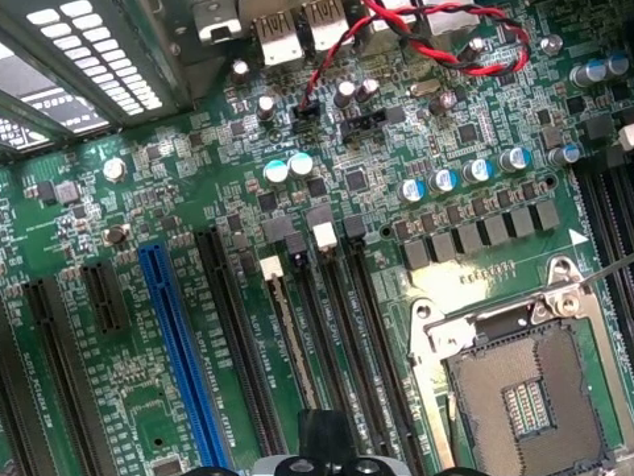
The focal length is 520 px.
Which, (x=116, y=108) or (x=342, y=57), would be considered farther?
(x=342, y=57)

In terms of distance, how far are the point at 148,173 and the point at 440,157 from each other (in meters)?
0.11

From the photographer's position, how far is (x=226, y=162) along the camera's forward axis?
0.19 metres

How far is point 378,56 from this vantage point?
7.68 inches

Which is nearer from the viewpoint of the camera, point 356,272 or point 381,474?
point 381,474

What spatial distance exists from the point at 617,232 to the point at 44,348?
215 millimetres

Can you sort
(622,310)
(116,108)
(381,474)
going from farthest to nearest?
(622,310) → (116,108) → (381,474)

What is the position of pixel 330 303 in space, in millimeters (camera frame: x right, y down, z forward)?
(5, 24, 192)

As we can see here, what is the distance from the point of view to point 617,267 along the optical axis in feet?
0.59

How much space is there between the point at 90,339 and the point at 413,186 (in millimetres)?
129

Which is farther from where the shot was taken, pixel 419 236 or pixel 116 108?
pixel 419 236

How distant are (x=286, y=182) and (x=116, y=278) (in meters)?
0.07

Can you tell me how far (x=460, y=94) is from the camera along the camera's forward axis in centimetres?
19.7

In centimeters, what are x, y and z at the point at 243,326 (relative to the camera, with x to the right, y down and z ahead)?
(-2.7, 3.2, 18.5)

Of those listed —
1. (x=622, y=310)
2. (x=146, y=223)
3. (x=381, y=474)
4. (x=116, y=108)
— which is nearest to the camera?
(x=381, y=474)

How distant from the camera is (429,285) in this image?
19.8 cm

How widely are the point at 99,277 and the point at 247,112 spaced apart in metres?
0.08

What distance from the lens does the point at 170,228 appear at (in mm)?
186

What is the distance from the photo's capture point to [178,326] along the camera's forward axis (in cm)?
17.9

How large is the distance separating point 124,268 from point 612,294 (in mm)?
185

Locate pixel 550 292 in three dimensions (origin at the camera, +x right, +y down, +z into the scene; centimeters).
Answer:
(8.7, 2.0, 19.8)

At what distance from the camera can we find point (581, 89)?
0.672 ft

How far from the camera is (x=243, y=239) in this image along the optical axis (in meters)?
0.19
